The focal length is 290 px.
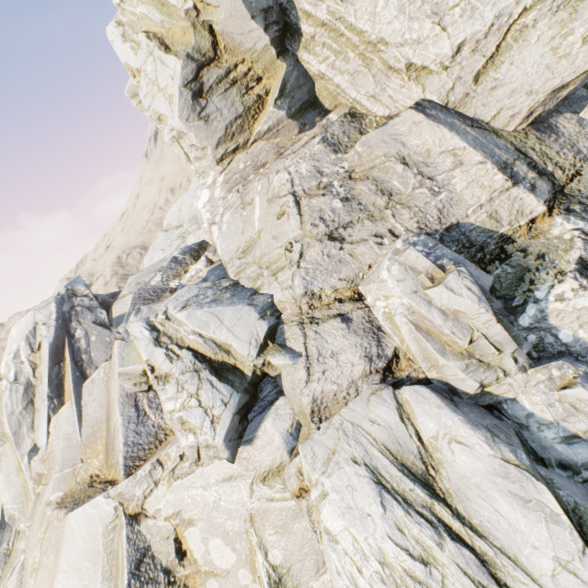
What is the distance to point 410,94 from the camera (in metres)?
10.1

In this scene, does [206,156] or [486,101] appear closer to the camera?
[486,101]

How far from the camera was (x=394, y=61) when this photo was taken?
9.70 metres

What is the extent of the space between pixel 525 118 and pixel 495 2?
3292 millimetres

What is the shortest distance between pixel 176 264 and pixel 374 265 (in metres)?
8.70

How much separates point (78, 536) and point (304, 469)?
7.42m

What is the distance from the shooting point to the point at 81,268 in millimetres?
52156

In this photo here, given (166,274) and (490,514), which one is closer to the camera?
(490,514)

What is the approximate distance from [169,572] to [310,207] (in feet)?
37.1

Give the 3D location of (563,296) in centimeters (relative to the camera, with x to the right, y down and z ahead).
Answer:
(638, 5, 696)

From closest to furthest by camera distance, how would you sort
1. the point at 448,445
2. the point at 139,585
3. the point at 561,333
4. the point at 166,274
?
the point at 448,445
the point at 561,333
the point at 139,585
the point at 166,274

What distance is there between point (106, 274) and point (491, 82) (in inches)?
1281

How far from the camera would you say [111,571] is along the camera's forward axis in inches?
322

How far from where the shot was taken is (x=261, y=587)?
7.07 metres

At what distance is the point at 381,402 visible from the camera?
7.35 m

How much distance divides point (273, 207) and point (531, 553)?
1071 centimetres

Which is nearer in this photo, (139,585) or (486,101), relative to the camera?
(139,585)

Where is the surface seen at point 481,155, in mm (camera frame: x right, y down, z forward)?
(5537, -4075, 8664)

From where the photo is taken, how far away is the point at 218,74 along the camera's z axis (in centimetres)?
1198

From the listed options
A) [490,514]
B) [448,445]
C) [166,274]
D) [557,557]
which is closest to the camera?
[557,557]

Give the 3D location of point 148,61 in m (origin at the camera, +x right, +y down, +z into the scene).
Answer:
(-6.44, -10.30, 13.00)

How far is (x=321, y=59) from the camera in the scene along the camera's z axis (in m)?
11.0

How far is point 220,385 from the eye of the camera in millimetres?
8508
